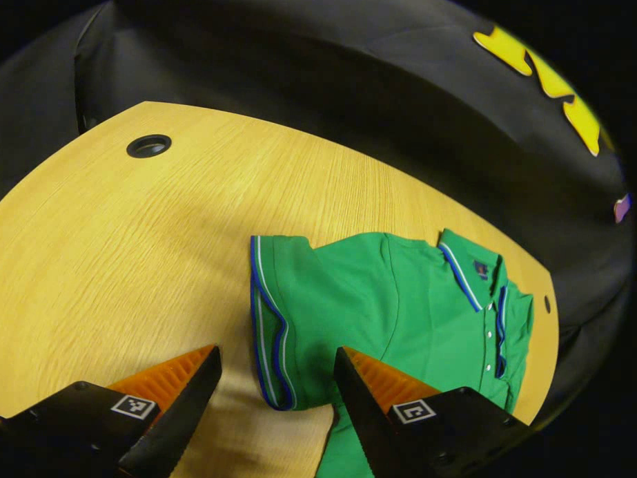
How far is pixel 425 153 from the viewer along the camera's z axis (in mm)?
265

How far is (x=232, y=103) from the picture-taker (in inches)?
9.12

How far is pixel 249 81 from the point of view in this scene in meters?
0.201

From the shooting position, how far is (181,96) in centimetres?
20.8

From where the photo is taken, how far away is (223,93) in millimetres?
216

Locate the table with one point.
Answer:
(87, 270)

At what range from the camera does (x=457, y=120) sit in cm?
20.4

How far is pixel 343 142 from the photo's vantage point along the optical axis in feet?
0.916

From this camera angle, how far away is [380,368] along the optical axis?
9.8 centimetres
